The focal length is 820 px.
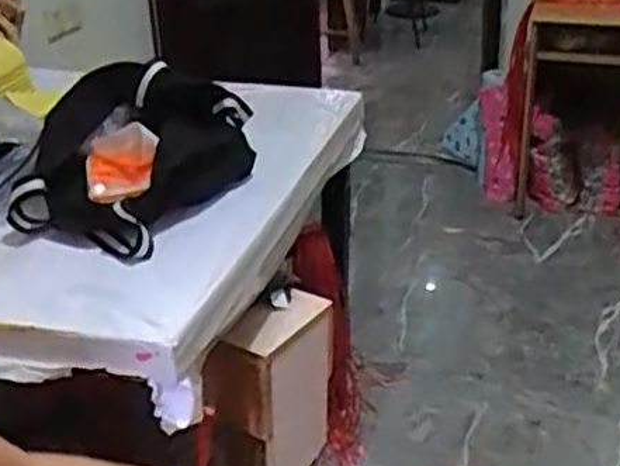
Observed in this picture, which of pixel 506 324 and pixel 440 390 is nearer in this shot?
pixel 440 390

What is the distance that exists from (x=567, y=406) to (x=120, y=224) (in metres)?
1.39

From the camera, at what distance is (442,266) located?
9.037 feet

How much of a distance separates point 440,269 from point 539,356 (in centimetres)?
57.4

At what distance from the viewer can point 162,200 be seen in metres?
1.28

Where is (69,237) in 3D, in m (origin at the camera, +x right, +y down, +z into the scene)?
(-0.338, 0.006, 1.211)

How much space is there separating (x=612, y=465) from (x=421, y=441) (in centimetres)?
45.9

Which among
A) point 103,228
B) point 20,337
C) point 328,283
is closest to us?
point 20,337

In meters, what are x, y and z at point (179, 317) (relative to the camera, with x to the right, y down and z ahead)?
(-0.159, 0.104, 1.036)

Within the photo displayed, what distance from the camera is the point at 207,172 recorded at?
1.28 meters

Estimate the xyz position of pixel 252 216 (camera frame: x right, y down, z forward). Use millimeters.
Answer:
(-86, -26, 1266)

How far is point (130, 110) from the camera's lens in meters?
1.32

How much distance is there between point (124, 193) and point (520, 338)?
146.4 cm

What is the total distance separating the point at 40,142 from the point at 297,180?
506 mm

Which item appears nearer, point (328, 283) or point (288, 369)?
point (288, 369)

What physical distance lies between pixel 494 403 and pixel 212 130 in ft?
3.79

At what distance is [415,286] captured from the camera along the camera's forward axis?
8.868 feet

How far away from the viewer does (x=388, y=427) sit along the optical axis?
203.0 cm

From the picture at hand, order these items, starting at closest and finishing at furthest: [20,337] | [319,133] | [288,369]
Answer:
[20,337], [288,369], [319,133]

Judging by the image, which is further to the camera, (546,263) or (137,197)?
(546,263)

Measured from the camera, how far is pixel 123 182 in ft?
4.05

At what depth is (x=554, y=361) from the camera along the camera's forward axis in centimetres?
222.8

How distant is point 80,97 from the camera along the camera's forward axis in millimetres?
1333
